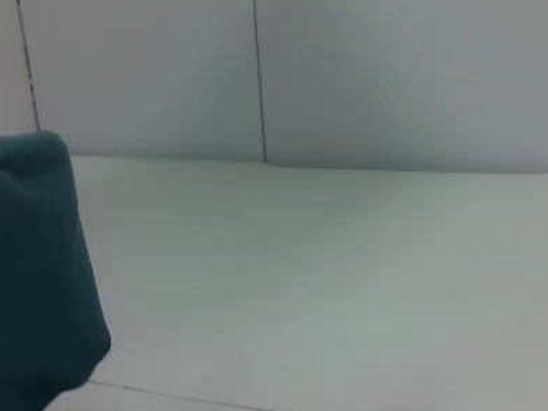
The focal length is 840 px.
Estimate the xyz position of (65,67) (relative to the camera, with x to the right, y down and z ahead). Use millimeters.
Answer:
(-299, -199, 1216)

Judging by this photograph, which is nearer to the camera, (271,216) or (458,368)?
(458,368)

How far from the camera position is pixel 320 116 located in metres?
1.067

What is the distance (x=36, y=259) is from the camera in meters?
0.364

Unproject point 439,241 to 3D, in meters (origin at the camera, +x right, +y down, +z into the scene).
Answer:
(0.153, 0.033, 0.771)

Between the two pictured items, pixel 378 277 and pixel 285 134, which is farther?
pixel 285 134

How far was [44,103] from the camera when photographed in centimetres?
125.4

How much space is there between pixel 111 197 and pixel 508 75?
489 millimetres

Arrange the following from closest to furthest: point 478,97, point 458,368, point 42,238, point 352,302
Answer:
point 42,238, point 458,368, point 352,302, point 478,97

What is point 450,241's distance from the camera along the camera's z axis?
2.538 ft

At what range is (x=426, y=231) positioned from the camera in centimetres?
80.6

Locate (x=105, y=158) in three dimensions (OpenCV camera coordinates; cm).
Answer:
(-24.5, -6.9, 123.1)

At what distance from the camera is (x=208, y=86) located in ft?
3.683

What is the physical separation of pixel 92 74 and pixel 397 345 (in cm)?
77.1

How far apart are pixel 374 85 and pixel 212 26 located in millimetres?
229

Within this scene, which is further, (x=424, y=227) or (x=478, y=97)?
(x=478, y=97)

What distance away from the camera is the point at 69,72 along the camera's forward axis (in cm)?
121.5

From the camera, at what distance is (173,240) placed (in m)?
0.836

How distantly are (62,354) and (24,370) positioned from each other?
0.019 meters

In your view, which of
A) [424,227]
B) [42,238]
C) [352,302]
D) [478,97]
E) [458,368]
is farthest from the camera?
[478,97]

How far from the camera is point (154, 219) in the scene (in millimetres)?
913

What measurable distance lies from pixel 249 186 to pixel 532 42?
0.366m

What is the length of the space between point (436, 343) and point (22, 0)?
884 mm
